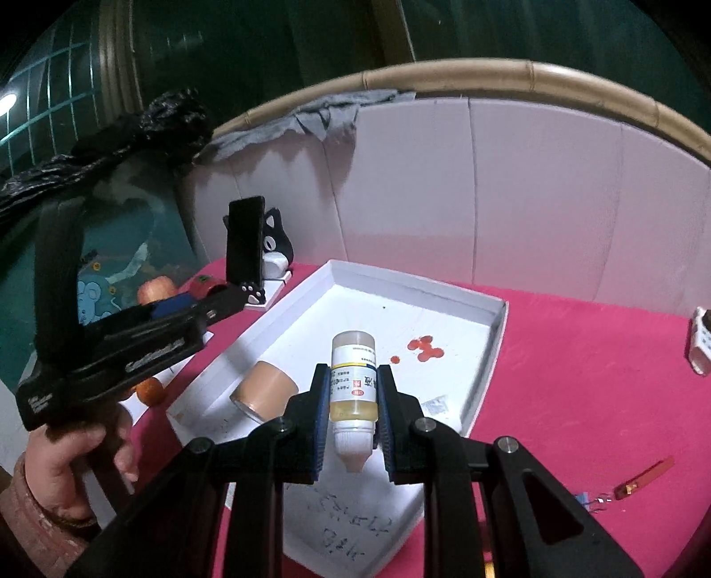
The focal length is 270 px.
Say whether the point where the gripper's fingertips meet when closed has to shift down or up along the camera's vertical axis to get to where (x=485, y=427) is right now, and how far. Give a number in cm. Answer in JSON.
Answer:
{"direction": "down", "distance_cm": 7.8}

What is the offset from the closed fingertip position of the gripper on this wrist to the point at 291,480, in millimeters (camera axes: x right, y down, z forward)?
(-19, 15, -64)

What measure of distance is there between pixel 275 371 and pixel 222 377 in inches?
3.70

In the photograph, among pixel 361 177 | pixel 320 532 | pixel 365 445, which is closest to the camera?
pixel 365 445

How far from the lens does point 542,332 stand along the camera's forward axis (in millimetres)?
271

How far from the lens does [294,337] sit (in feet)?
1.134

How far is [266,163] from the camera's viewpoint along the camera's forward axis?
38.9cm

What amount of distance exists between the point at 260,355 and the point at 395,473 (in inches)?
11.56

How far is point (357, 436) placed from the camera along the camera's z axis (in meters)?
0.098

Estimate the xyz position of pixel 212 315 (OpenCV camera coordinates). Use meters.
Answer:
(-0.093, 0.010, 0.164)

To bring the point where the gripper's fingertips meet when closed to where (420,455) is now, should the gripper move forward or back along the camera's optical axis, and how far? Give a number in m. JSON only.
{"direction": "back", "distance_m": 0.060}

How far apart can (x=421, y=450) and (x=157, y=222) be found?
0.600m

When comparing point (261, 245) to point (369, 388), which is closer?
point (369, 388)

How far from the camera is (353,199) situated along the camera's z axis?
371 millimetres

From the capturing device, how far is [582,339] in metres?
0.243

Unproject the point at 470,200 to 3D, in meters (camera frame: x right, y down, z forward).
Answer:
(0.146, -0.124, 0.301)

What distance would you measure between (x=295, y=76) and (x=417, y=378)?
627mm

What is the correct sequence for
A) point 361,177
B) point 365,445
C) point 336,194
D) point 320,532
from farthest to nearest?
point 336,194 → point 361,177 → point 320,532 → point 365,445

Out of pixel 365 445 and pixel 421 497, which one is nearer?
pixel 365 445

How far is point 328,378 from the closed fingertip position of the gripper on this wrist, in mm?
22

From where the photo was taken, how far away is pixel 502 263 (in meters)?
0.329

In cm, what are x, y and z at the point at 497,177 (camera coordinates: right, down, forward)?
(17.1, -14.6, 26.8)

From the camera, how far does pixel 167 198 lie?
1.495 feet

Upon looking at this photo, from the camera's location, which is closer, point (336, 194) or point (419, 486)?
point (419, 486)

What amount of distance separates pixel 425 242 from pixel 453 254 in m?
0.042

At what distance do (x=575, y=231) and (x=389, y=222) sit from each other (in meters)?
0.259

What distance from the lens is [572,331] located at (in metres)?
0.257
